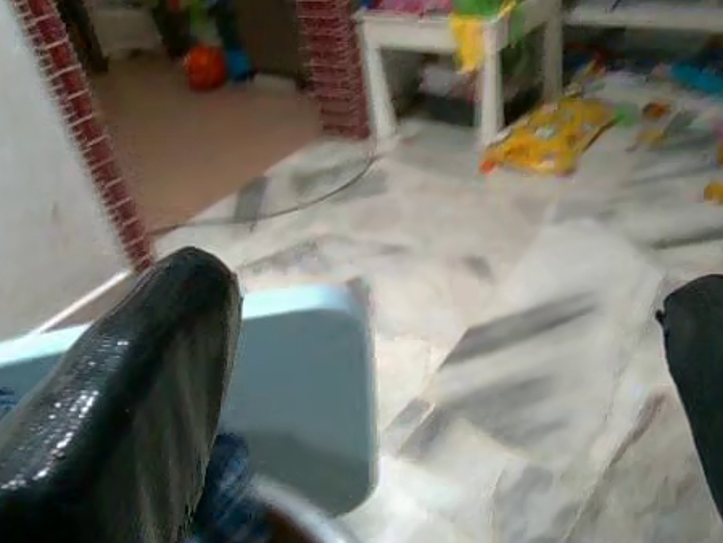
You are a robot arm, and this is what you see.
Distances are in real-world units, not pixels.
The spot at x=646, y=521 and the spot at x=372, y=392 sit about 68.5 centimeters from each other.
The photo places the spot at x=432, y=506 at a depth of 99.9 centimeters.
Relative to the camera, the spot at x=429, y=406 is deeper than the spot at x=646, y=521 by 23.4 centimeters.
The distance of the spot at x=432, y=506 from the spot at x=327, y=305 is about 68.2 centimeters.
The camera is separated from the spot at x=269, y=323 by 42.2 centimeters.
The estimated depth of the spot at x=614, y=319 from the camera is 124.9 centimeters.
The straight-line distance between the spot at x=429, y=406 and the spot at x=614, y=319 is 41.1 centimeters.
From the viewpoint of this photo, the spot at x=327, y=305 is 42.3 centimeters away.
